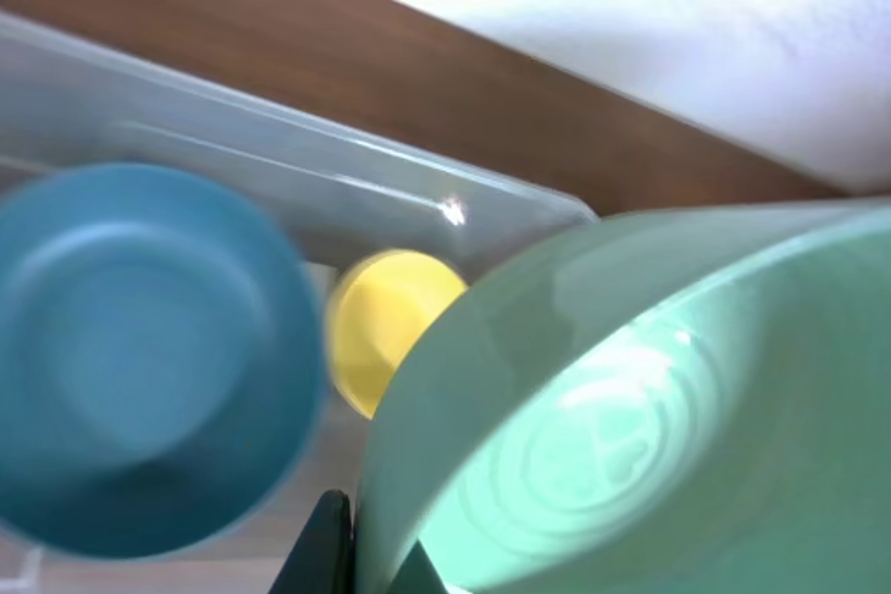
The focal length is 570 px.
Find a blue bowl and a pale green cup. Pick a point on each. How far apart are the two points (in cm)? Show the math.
Blue bowl: pixel (122, 354), depth ≈ 33.3 cm
Pale green cup: pixel (645, 454), depth ≈ 12.6 cm
Difference in the image plane ≈ 20.4 cm
Depth difference = 33.3 - 12.6 = 20.7 cm
Distance = sqrt(difference in the image plane^2 + depth difference^2) = sqrt(20.4^2 + 20.7^2) = 29.1 cm
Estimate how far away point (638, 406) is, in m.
0.120
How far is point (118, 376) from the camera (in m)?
0.330
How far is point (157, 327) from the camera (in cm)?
34.3
